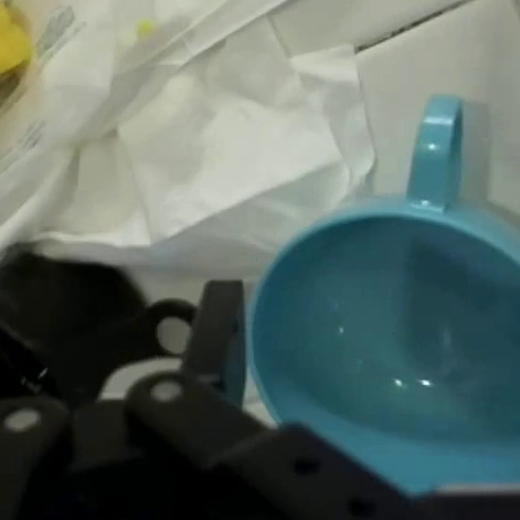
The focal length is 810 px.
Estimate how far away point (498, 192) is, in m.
0.256
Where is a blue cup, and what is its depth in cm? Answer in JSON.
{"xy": [414, 356], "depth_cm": 26.6}
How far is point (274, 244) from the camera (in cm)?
27.8
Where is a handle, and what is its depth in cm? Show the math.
Location: (434, 179)
Endpoints: (430, 208), (444, 96)
Size in pixels = √((444 − 430)² + (208 − 96)²) = 113 px
Physical size ≈ 3.3 cm
Distance = focal length × physical size ÷ size in pixels = 810 × 3.3 ÷ 113 = 23.7 cm
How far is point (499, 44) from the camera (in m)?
0.237
